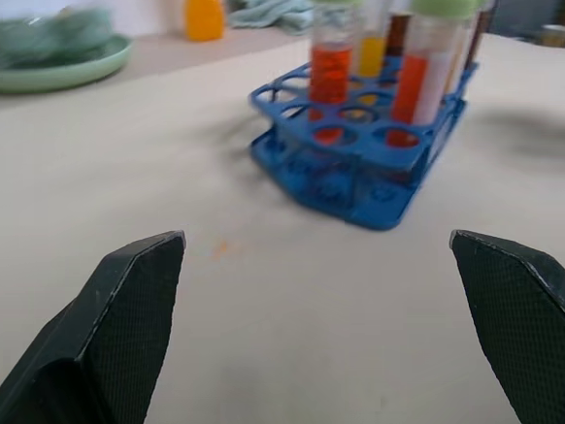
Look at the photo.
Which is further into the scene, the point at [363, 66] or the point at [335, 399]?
That's the point at [363, 66].
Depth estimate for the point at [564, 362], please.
Approximately 6.3 cm.
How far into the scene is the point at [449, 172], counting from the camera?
Around 28.0 cm.
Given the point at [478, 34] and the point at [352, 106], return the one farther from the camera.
I think the point at [478, 34].
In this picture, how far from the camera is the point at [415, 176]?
Around 25.3 cm.
